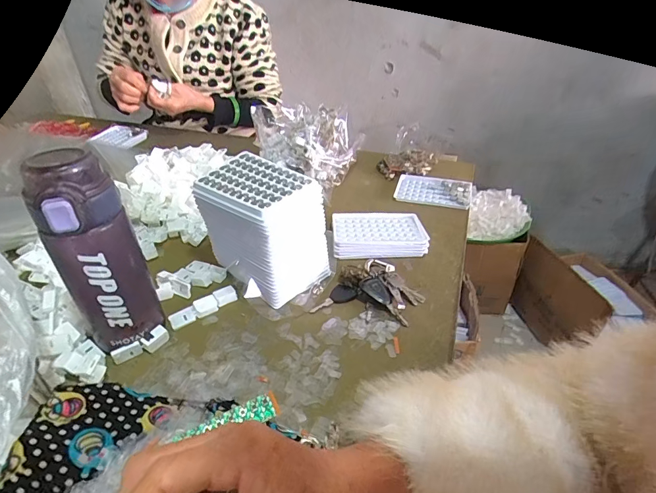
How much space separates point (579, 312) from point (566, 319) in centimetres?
4.7

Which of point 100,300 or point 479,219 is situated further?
point 479,219

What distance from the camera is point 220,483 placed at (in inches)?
7.22

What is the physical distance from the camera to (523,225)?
1.253 metres

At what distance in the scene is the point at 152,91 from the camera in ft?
2.918

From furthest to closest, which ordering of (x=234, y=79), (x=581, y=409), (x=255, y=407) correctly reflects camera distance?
(x=234, y=79)
(x=255, y=407)
(x=581, y=409)

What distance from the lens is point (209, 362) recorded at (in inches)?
15.45

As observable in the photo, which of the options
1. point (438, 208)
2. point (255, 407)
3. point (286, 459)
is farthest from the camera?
point (438, 208)

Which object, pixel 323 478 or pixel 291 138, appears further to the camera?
pixel 291 138

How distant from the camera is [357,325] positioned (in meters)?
0.426

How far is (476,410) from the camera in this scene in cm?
25.6

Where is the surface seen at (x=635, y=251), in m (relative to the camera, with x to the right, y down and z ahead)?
(1.164, 0.019, 1.441)

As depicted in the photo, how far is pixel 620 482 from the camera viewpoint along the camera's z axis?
221 mm

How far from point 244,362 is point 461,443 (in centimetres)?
22.7

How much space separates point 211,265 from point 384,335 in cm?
25.0

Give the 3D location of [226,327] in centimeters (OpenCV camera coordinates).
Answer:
(-11.4, 9.2, 43.0)

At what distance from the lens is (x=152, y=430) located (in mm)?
320

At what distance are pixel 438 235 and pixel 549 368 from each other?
29.0 centimetres

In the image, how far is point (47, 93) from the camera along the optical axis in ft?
5.701

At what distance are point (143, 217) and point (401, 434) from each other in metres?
0.508

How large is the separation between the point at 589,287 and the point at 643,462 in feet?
3.883

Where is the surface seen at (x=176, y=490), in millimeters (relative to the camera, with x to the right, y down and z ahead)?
(-71, 115, 180)
